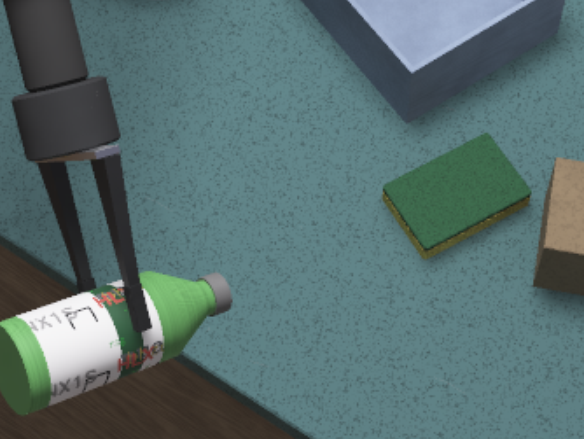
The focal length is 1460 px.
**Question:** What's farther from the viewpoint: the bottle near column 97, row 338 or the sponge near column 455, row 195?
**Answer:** the sponge

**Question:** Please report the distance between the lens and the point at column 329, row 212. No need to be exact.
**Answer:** roughly 1.3 m

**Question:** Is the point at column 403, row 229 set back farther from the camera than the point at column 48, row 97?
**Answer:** yes

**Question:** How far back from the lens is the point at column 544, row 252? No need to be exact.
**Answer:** roughly 1.2 m

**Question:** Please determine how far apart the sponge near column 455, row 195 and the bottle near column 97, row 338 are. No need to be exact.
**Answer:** roughly 0.4 m

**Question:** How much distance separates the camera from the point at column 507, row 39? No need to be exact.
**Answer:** roughly 1.4 m

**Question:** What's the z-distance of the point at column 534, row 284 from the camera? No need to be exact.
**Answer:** roughly 1.3 m

